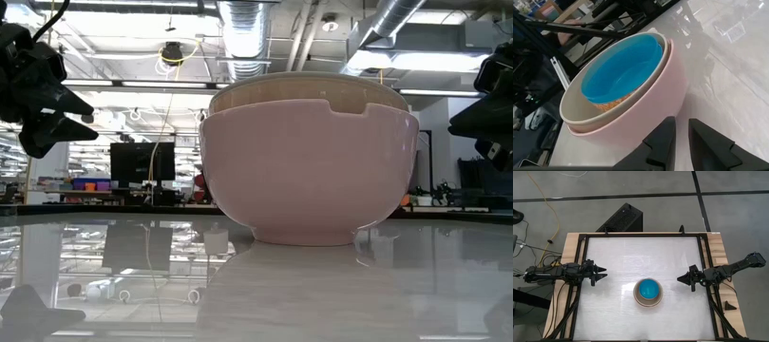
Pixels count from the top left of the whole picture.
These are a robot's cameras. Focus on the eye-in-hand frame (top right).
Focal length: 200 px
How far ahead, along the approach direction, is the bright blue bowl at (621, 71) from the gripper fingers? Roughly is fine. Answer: 23 centimeters.
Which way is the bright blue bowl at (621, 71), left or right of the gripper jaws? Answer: Left.
